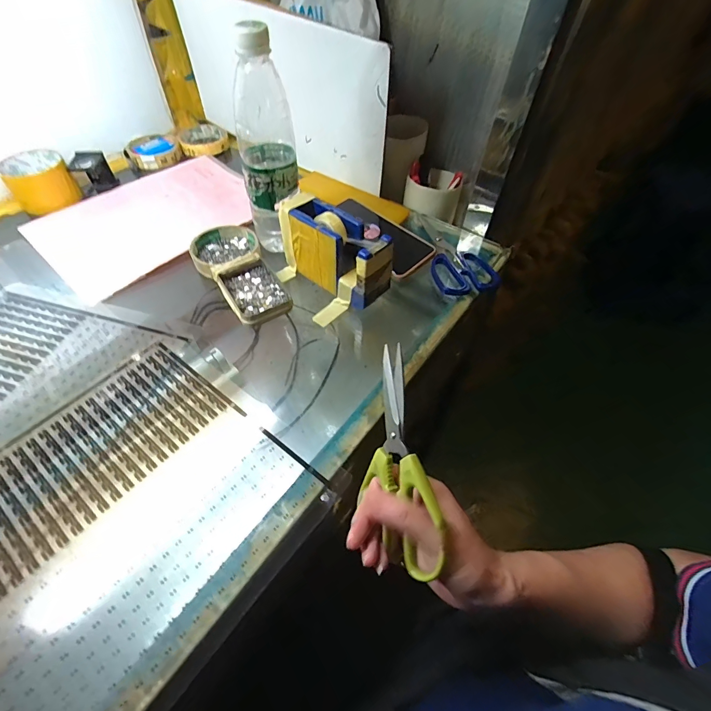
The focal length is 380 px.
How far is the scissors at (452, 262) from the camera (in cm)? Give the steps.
Edge pixels: (422, 226), (500, 280)
True size across the line of sight ≈ 12.6 cm
Size in the image = √((500 − 422)² + (280 − 226)²) = 95 px
Depth = focal length × true size / size in the image = 380 × 12.6 / 95 = 50.4 cm
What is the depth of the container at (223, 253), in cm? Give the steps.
Edge pixels: (194, 264), (253, 232)
True size across the line of sight ≈ 8.6 cm
Size in the image = √((253 − 194)² + (264 − 232)²) = 67 px
Depth = focal length × true size / size in the image = 380 × 8.6 / 67 = 48.8 cm
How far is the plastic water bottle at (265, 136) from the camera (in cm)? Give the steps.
Edge pixels: (246, 20), (282, 252)
True size across the line of sight ≈ 26.3 cm
Size in the image = √((282 − 246)² + (252 − 20)²) = 235 px
Depth = focal length × true size / size in the image = 380 × 26.3 / 235 = 42.5 cm
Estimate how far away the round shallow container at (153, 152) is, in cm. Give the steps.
Edge pixels: (127, 160), (179, 144)
True size across the line of sight ≈ 9.3 cm
Size in the image = √((179 − 127)² + (160 − 144)²) = 54 px
Depth = focal length × true size / size in the image = 380 × 9.3 / 54 = 65.4 cm
